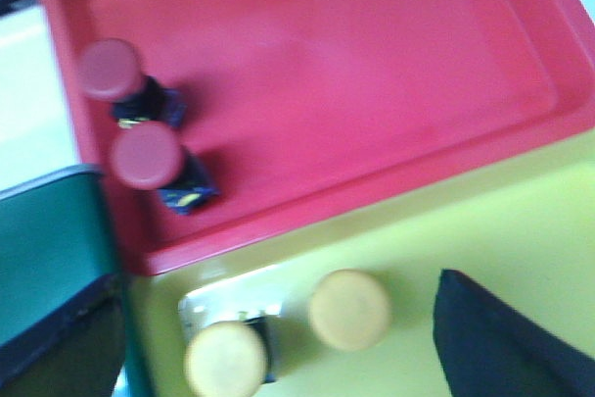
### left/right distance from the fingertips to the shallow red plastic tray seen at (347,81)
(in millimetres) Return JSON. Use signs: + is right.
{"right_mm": 43}

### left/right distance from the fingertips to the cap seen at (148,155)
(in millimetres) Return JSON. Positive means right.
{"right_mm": -73}

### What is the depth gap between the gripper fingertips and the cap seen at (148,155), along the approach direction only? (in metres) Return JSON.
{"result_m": 0.145}

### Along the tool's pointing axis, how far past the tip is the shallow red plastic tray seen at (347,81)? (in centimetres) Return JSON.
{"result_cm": 24.1}

